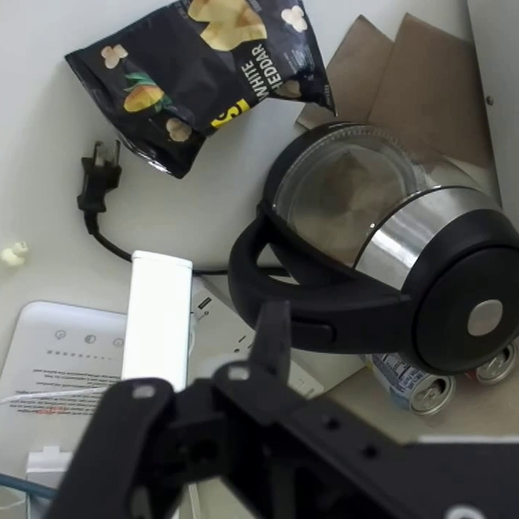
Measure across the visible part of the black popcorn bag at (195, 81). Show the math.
Physical size ~ 15.6 cm
Opposite edges: (108, 120), (313, 29)
Size in pixels = sqrt((313 - 108)**2 + (120 - 29)**2) = 224 px
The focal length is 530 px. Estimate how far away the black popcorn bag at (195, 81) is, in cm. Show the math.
Distance from the camera = focal length * physical size / size in pixels = 530 * 15.6 / 224 = 36.9 cm
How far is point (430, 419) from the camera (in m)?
0.556
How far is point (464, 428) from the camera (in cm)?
54.0
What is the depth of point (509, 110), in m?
0.491
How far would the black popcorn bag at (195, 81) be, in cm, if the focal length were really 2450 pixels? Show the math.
Distance from the camera = focal length * physical size / size in pixels = 2450 * 15.6 / 224 = 170.6 cm
